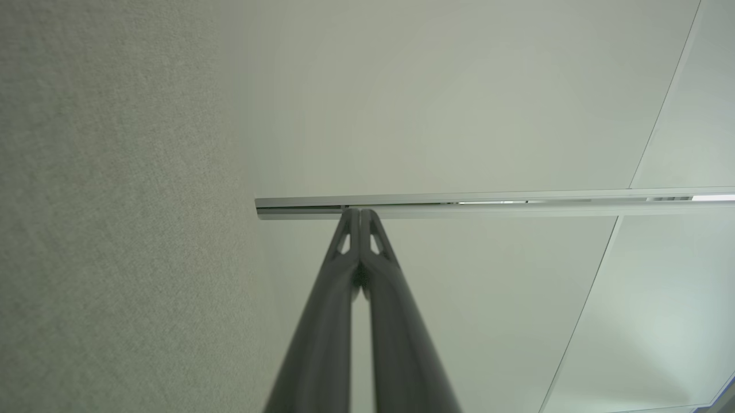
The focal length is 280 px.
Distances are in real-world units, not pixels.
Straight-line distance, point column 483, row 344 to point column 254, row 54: one thousand one hundred thirty-six millimetres.
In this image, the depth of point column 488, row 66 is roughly six hundred eight millimetres.
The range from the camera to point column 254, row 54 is six hundred one millimetres.
